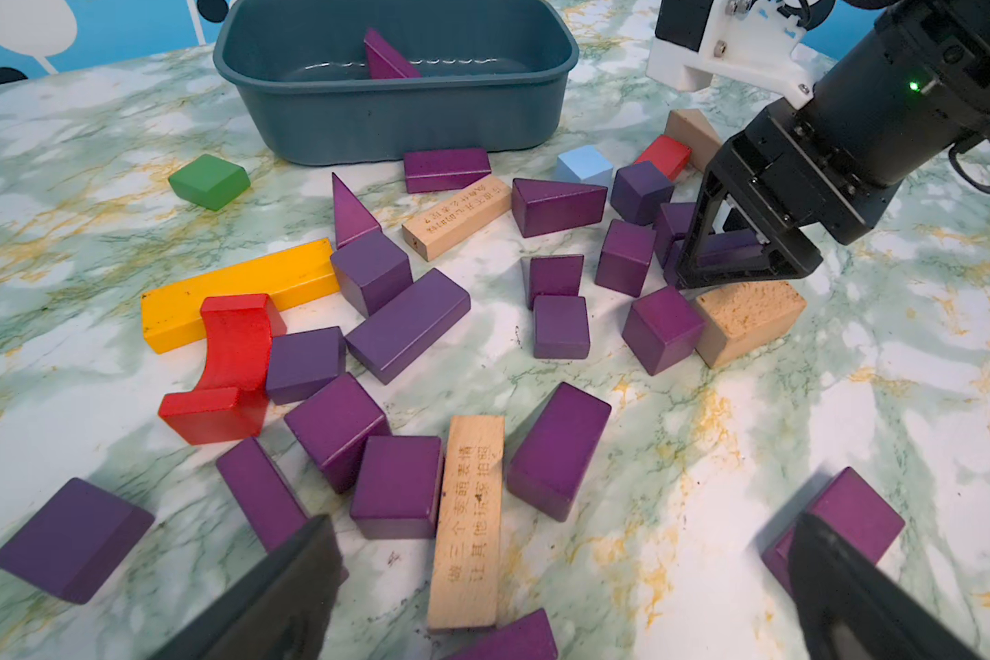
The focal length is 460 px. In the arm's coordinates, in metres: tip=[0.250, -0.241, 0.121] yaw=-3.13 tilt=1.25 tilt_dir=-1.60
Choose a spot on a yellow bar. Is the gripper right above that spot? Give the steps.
Yellow bar: at (238, 289)
Going straight down, the gripper lands at: (530, 622)
Offset right in the image: about -0.158 m
Offset up in the image: about 0.136 m
Image right, in the arm's axes = (cos(yaw), sin(yaw)) = (cos(-3.13), sin(-3.13)) = (-1.000, -0.012)
Image up, in the arm's axes = (-sin(yaw), cos(yaw)) = (0.012, -1.000)
Move = offset right * image right + offset up * image up = -0.158 * (-1.000, -0.012) + 0.136 * (0.012, -1.000) = (0.160, -0.134) m
Target = tip + move = (0.250, -0.241) + (0.160, -0.134) = (0.410, -0.375) m
Length of the move = sqrt(0.160^2 + (-0.134)^2) = 0.209 m
Lined up (within 0.02 m)? 0.209 >= 0.02, so no
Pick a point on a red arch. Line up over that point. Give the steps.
Red arch: at (234, 355)
Going straight down, the gripper lands at: (530, 622)
Offset right in the image: about -0.145 m
Offset up in the image: about 0.100 m
Image right, in the arm's axes = (cos(yaw), sin(yaw)) = (cos(-3.13), sin(-3.13)) = (-1.000, -0.012)
Image up, in the arm's axes = (-sin(yaw), cos(yaw)) = (0.012, -1.000)
Move = offset right * image right + offset up * image up = -0.145 * (-1.000, -0.012) + 0.100 * (0.012, -1.000) = (0.146, -0.098) m
Target = tip + move = (0.250, -0.241) + (0.146, -0.098) = (0.396, -0.339) m
Length of the move = sqrt(0.146^2 + (-0.098)^2) = 0.176 m
Lined up already (within 0.02 m)? 0.176 >= 0.02, so no
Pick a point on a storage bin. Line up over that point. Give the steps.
Storage bin: at (407, 119)
Going straight down, the gripper lands at: (530, 622)
Offset right in the image: about -0.096 m
Offset up in the image: about 0.266 m
Image right, in the arm's axes = (cos(yaw), sin(yaw)) = (cos(-3.13), sin(-3.13)) = (-1.000, -0.012)
Image up, in the arm's axes = (-sin(yaw), cos(yaw)) = (0.012, -1.000)
Move = offset right * image right + offset up * image up = -0.096 * (-1.000, -0.012) + 0.266 * (0.012, -1.000) = (0.099, -0.265) m
Target = tip + move = (0.250, -0.241) + (0.099, -0.265) = (0.349, -0.506) m
Length of the move = sqrt(0.099^2 + (-0.265)^2) = 0.283 m
Lined up already (within 0.02 m)? 0.283 >= 0.02, so no
